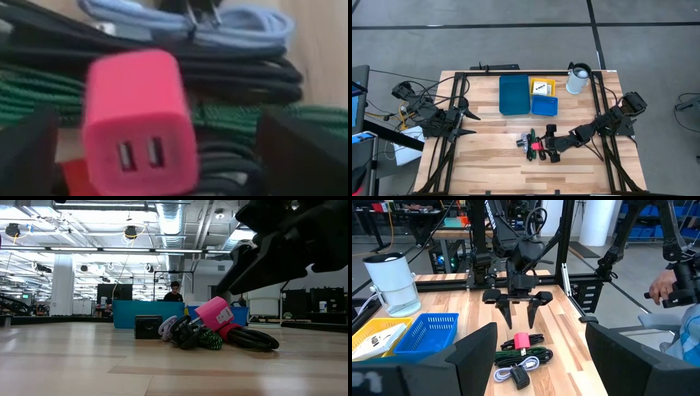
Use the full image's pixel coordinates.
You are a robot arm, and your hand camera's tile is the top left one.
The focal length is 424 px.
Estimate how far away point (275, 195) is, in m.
0.10
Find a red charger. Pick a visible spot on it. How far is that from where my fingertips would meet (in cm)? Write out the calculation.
Where the fingertips would meet: pixel (161, 121), depth ≈ 10.9 cm
Red charger: pixel (137, 125), depth ≈ 12.3 cm
Forward = object depth - fingertip depth = 12.3 - 10.9 = 1.4 cm
Right of the fingertips ≈ -0.6 cm
Down from the fingertips ≈ 0.3 cm
Distance = √(forward² + right² + down²) = √(1.4² + (-0.6)² + 0.3²) = 1.6 cm
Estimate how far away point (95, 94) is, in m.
0.13
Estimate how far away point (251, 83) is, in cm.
18.1
